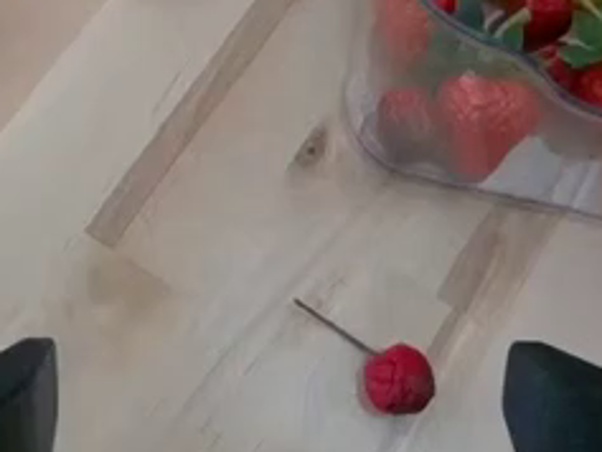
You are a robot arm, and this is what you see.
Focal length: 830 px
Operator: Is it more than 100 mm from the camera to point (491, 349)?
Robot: yes
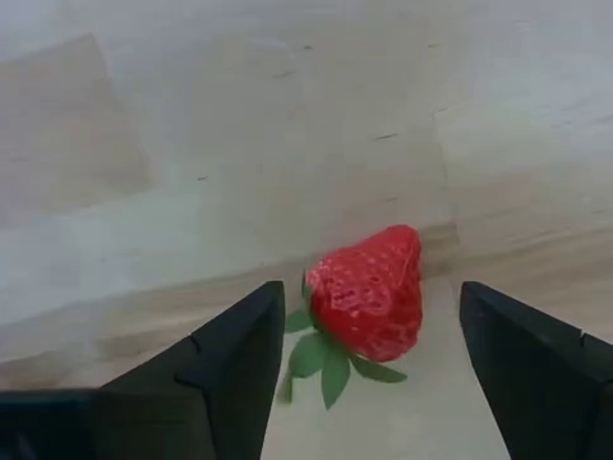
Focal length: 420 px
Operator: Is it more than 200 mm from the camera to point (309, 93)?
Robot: no
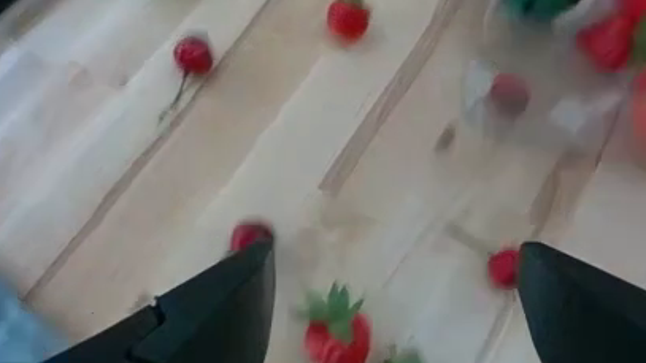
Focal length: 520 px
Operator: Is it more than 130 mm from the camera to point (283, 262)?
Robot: yes
